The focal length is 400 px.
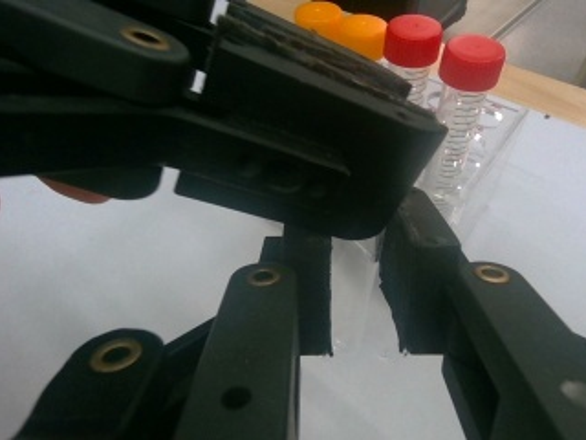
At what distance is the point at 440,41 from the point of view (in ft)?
0.46

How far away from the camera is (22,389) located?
196 millimetres

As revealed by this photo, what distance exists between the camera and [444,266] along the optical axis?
8.4 centimetres

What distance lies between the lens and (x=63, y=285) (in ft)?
0.76

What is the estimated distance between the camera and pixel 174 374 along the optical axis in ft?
0.24

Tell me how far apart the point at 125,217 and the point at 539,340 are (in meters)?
0.25

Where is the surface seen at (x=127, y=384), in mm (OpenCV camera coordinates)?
(-25, 25, 61)

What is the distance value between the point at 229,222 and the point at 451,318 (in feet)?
0.61

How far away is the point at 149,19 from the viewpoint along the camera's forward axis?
0.07 metres

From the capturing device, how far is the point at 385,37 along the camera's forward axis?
14.5 cm

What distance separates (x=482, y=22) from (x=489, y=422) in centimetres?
227.9

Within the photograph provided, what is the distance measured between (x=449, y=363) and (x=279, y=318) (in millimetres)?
45

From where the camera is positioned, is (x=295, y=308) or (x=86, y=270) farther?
(x=86, y=270)

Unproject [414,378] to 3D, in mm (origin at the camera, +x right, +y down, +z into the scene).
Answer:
(58, 76, 185)

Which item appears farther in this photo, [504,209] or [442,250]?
[504,209]

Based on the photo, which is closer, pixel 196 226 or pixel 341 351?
pixel 341 351

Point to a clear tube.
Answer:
(359,294)

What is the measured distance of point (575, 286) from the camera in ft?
0.69
